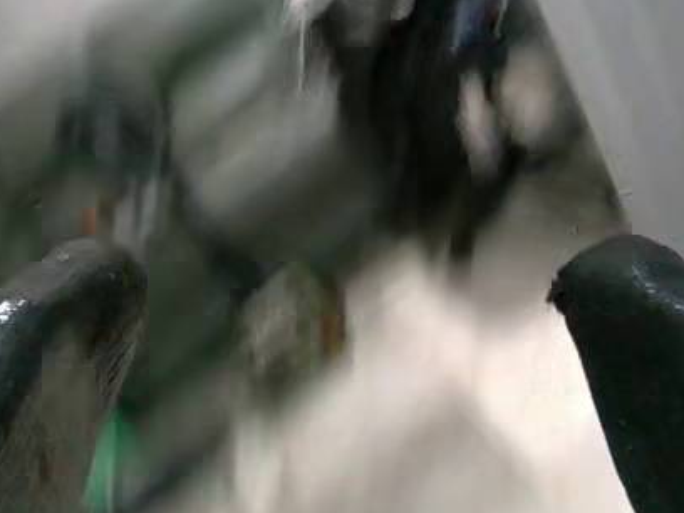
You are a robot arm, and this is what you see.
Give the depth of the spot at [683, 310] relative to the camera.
0.077 metres

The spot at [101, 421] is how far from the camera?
0.091 metres

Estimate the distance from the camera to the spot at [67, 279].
0.081 metres

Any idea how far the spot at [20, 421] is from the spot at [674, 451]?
0.070 metres

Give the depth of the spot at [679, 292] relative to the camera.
0.080 metres

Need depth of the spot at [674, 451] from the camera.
0.079 metres

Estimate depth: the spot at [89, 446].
0.086 metres

